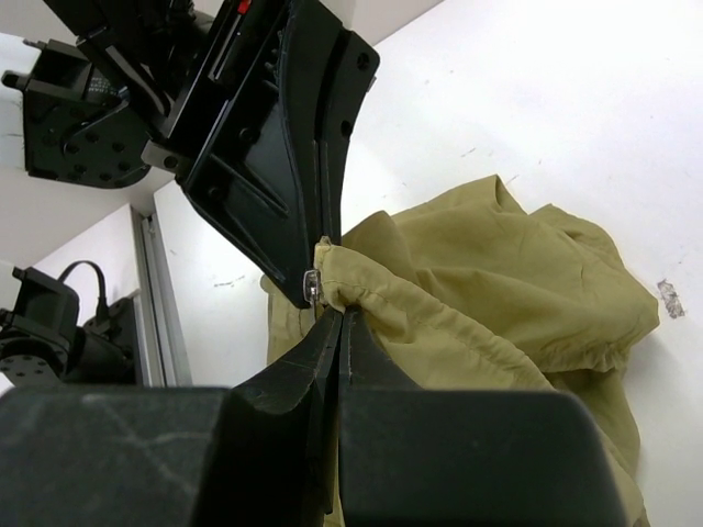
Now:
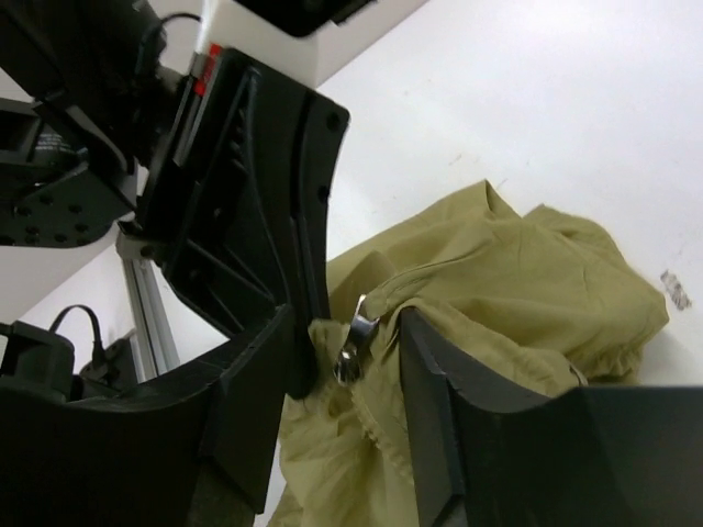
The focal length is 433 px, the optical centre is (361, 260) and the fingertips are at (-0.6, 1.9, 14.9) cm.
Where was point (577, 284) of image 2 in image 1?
[573, 279]
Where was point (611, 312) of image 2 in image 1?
[603, 308]
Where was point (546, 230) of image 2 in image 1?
[551, 227]
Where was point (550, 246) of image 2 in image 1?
[553, 242]
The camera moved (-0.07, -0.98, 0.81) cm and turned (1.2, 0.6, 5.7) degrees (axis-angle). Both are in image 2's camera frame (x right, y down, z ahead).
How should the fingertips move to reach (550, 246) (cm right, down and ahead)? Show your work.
Match in image 1: (553, 242)
Lens distortion: small
Corrected for the turn = (553, 242) rotated by (-1.2, -0.6, -5.7) degrees = (545, 232)
Parallax in y = 232 − 246 = -14 px
Pixels from centre = 232 − 260 = -28 px
Depth = (focal length × move down − pixels from centre × move ahead) / parallax = (433 × (-0.98) − (-28) × 0.81) / (-14) = (-424.34 − (-22.68)) / (-14) = -401.66 / (-14) = 28.7 cm
Right of the camera = (x − centre x) × depth / focal length = (550 − 361) × 28.7 / 433 = 12.5 cm
Down from the camera = (y − centre y) × depth / focal length = (246 − 260) × 28.7 / 433 = -0.9 cm
From the fingertips = (right, down, depth) − fingertips = (12.5, -0.9, 28.7) − (-0.6, 1.9, 14.9) = (13.1, -2.8, 13.8) cm
Is that point where the fingertips would close? no
